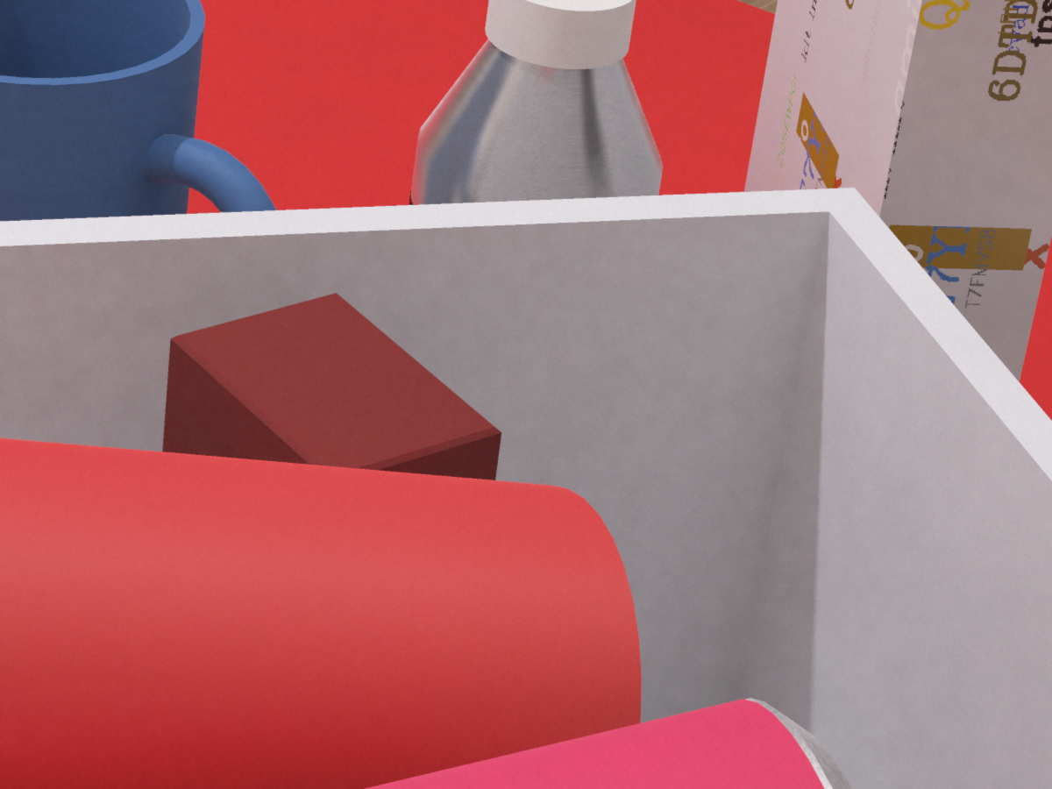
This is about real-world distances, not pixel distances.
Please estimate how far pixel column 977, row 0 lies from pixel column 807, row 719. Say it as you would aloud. Fourteen centimetres.
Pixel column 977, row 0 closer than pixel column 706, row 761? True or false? False.
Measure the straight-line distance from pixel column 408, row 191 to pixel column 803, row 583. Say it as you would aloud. Twenty-six centimetres.
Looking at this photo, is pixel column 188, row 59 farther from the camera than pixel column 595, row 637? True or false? True.
